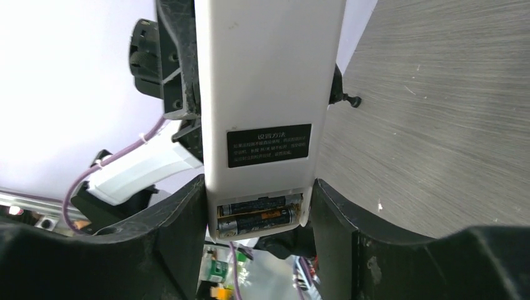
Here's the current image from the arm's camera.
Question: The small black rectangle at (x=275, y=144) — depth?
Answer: approx. 11.5 centimetres

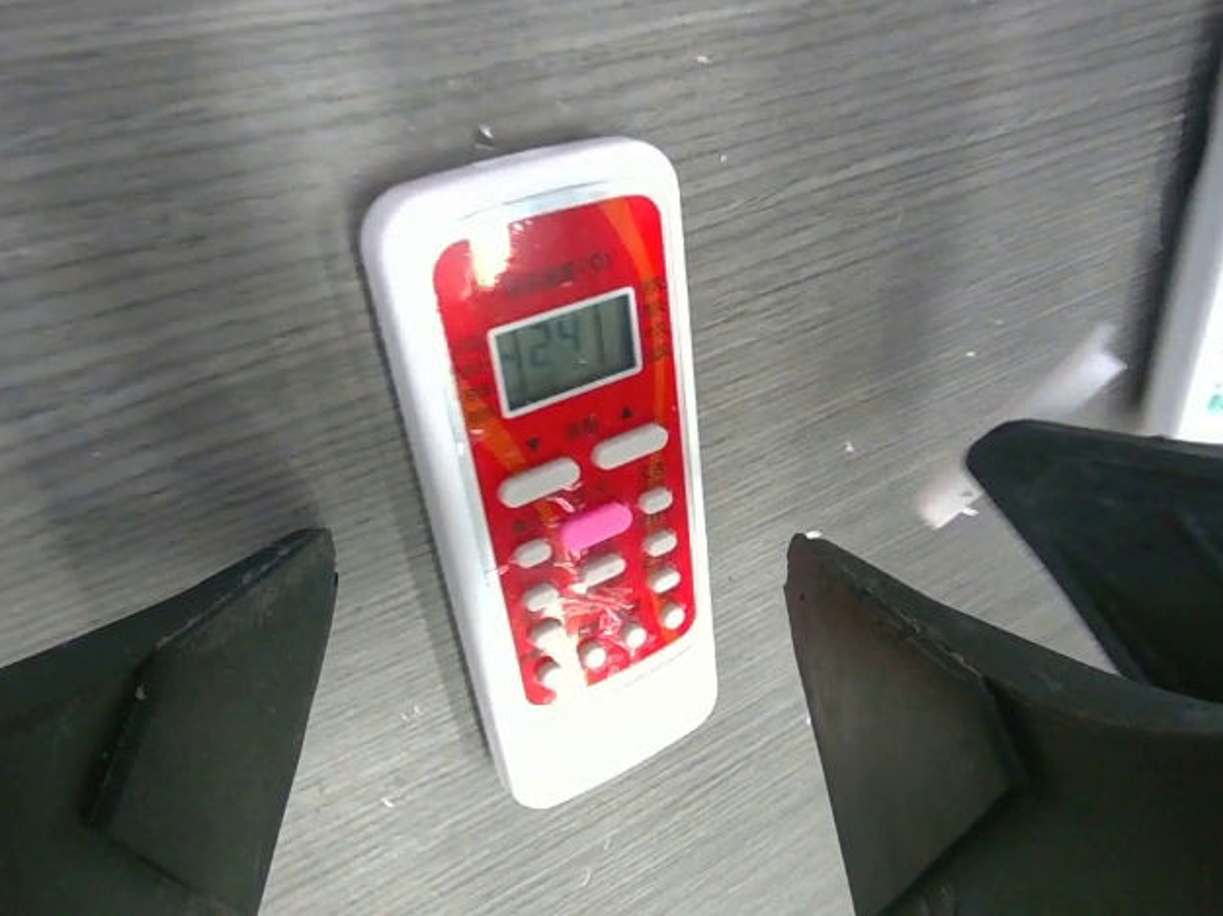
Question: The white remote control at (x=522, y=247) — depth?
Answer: approx. 13.2 centimetres

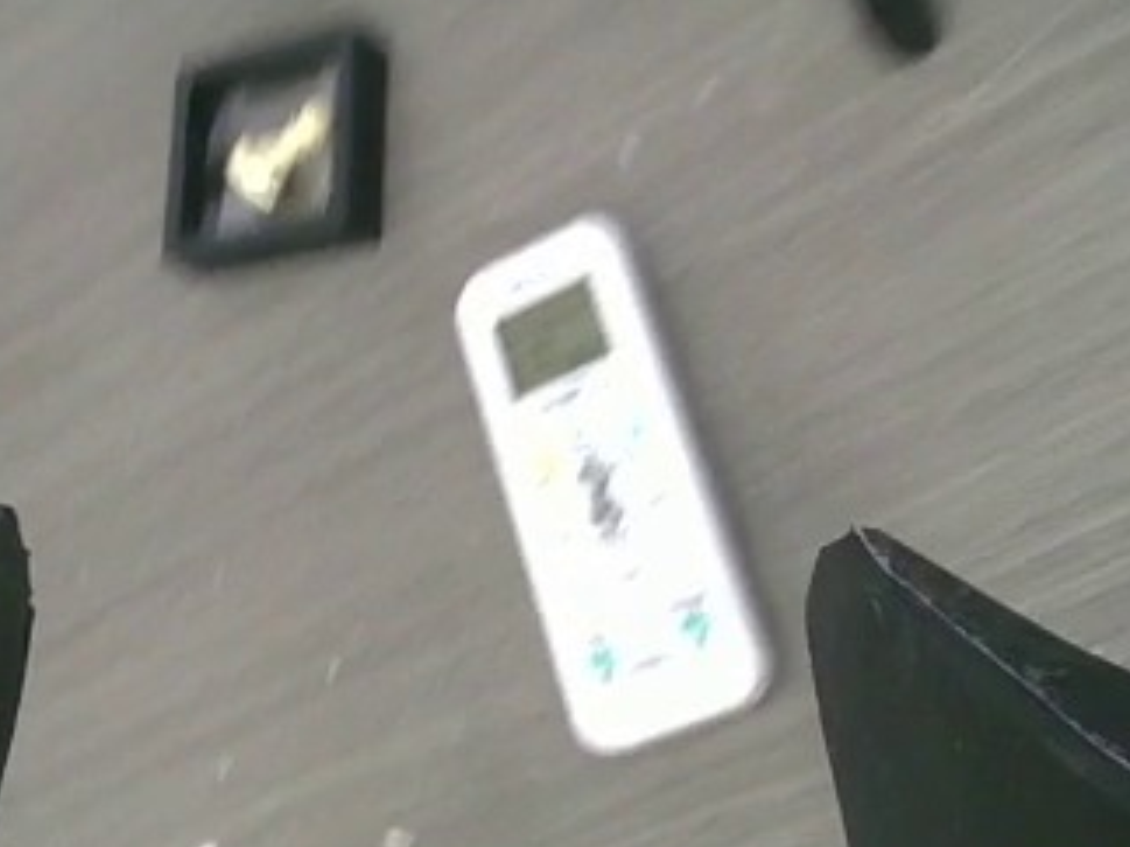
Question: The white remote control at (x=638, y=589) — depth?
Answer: approx. 36.1 centimetres

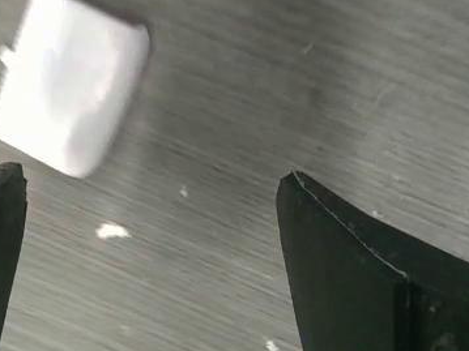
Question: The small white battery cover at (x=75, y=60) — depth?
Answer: approx. 16.3 centimetres

